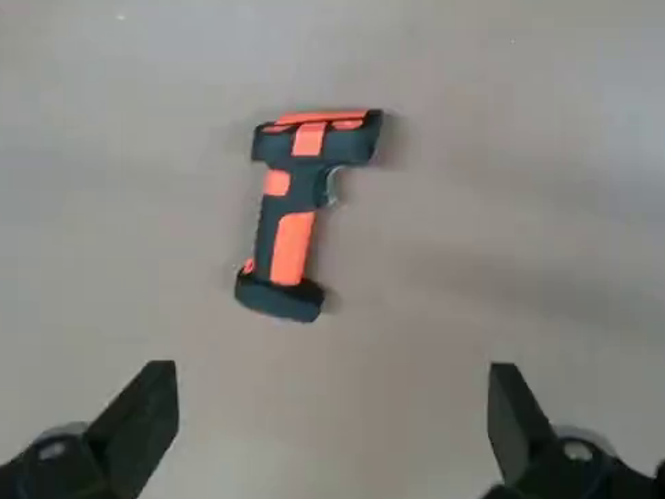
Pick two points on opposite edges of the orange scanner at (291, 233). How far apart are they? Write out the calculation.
Physical size ≈ 17.5 cm
Opposite edges: (271, 314), (322, 113)
Size in pixels = sqrt((322 - 271)^2 + (314 - 113)^2) = 207 px
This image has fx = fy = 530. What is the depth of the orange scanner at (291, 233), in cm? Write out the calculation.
Distance from the camera = focal length * physical size / size in pixels = 530 * 17.5 / 207 = 44.8 cm
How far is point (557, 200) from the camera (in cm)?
46.2
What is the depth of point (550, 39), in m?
0.440
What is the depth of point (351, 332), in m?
0.500
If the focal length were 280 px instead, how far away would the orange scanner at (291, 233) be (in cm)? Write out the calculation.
Distance from the camera = focal length * physical size / size in pixels = 280 * 17.5 / 207 = 23.7 cm
